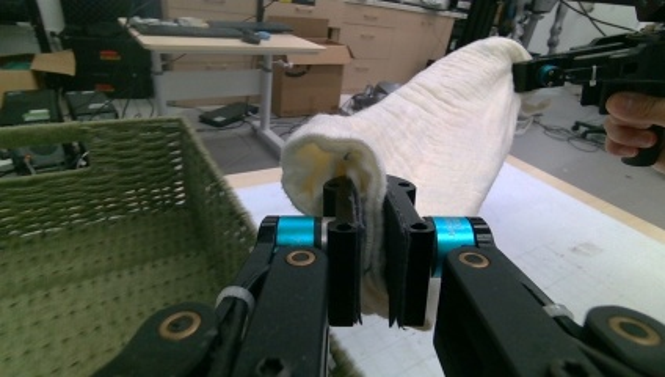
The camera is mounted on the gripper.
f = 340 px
In terms of depth, which comes first from the camera: pixel (253, 153) or the desk at (228, 38)?
desk at (228, 38)
From the camera's point of view, is pixel (168, 263) or pixel (411, 71) farther away?
pixel (411, 71)
What's the depth to pixel (137, 36), in meters?
1.28
Camera distance of pixel (298, 267), in meters?
0.07
If I'm looking through this camera, how far away is pixel (330, 69), in meters?
2.52
